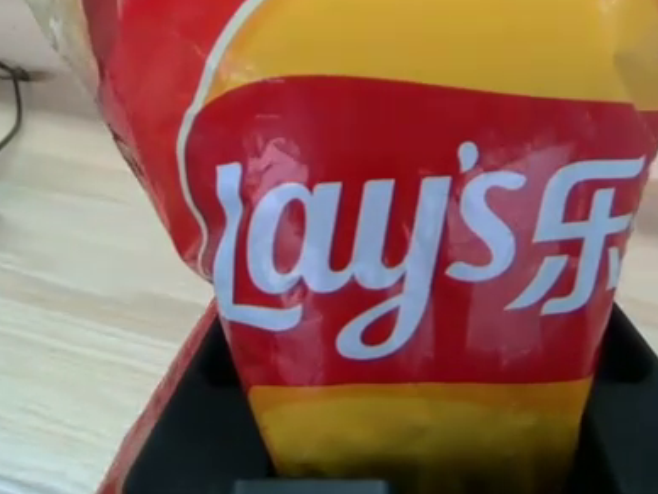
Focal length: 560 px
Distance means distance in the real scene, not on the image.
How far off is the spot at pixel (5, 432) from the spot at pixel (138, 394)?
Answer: 5.7 cm
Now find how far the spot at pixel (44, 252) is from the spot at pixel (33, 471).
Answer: 18.4 cm
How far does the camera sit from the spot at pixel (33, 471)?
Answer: 24.6 cm
